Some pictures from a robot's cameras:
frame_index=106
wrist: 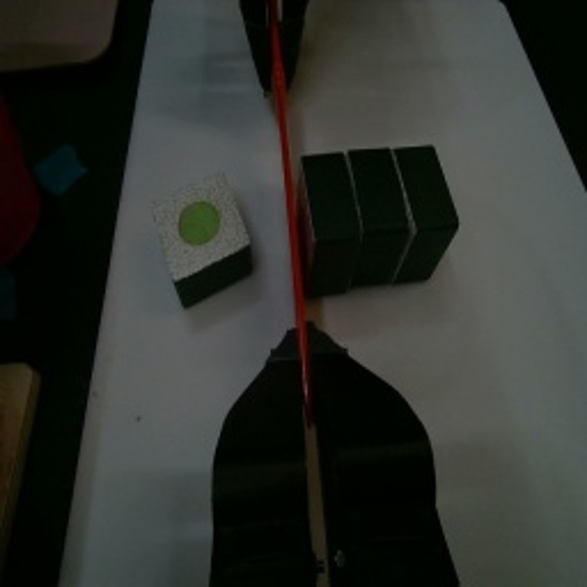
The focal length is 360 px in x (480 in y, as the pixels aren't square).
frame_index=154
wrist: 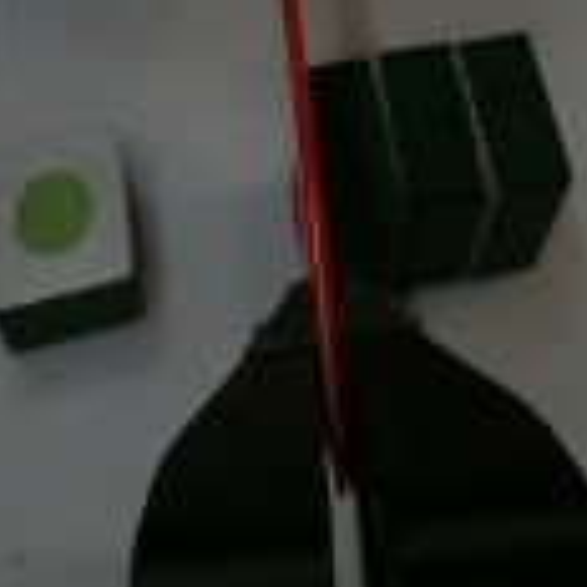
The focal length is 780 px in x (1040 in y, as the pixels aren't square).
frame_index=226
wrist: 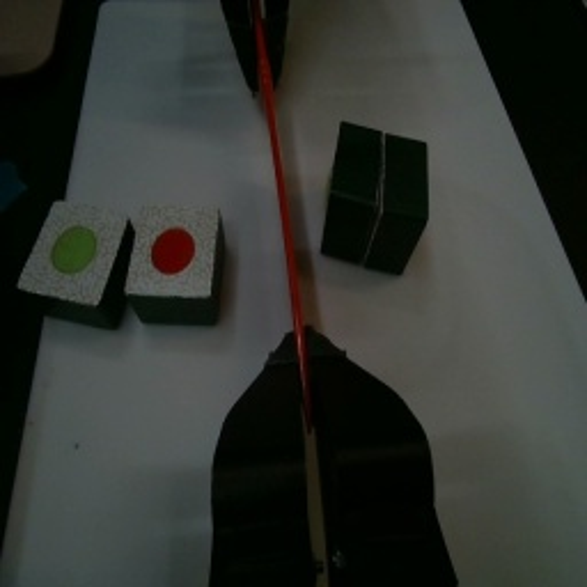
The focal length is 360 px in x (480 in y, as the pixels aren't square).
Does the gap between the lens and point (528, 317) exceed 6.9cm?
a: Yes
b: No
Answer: a
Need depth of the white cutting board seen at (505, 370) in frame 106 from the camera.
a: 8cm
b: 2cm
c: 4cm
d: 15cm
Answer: d
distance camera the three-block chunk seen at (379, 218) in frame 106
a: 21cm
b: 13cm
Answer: b
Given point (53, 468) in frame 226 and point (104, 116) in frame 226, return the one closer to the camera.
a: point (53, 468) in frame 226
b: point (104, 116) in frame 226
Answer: a
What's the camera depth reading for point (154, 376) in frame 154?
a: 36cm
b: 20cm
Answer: b
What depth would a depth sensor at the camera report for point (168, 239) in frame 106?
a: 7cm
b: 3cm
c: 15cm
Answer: c
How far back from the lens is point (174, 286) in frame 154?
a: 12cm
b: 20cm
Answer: b
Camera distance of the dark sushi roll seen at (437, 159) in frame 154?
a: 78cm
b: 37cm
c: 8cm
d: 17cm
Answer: d
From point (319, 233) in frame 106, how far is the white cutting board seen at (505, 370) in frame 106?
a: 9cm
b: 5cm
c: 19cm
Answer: a
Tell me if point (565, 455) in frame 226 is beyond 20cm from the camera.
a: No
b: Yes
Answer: a
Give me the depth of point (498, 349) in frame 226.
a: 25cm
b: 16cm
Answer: b
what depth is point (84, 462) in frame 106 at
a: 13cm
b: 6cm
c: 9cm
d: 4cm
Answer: a
